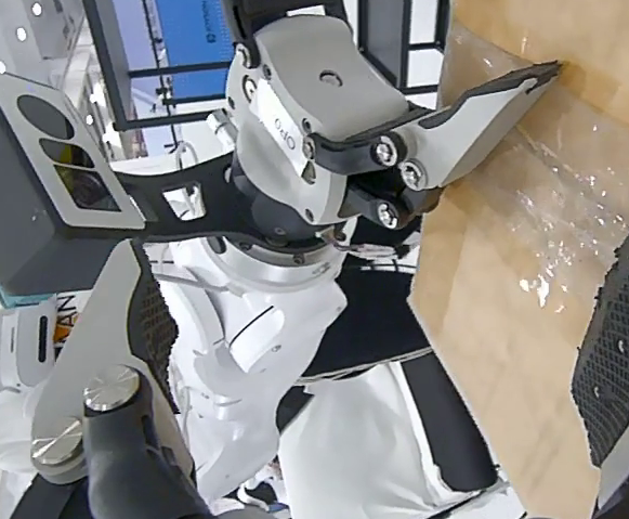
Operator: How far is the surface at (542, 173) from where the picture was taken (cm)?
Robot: 13.1 centimetres
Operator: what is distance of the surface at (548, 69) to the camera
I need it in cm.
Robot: 11.1 centimetres
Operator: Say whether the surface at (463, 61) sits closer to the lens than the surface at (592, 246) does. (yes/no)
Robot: No
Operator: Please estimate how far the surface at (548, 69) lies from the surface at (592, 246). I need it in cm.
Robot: 4.5 centimetres
